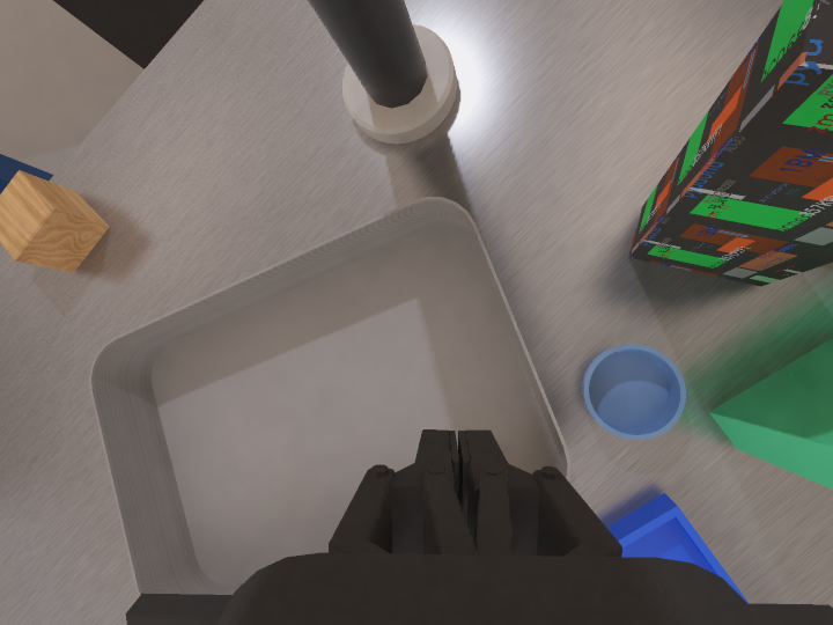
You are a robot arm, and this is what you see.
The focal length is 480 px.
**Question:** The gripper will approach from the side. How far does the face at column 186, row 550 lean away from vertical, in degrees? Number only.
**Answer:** 1

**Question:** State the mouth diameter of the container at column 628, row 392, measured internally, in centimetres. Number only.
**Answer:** 5.3

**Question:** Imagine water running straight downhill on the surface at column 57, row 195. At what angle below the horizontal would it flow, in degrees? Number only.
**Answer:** 90

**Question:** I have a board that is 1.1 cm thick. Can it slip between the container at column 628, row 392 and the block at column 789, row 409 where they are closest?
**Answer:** Yep

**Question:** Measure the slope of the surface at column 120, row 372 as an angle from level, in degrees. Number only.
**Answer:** 90

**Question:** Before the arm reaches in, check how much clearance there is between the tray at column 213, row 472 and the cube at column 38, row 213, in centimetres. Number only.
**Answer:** 12.2

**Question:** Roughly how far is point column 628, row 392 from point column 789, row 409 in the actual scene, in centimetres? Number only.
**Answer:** 9.3

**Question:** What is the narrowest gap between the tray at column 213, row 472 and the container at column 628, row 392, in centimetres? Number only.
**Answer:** 2.1

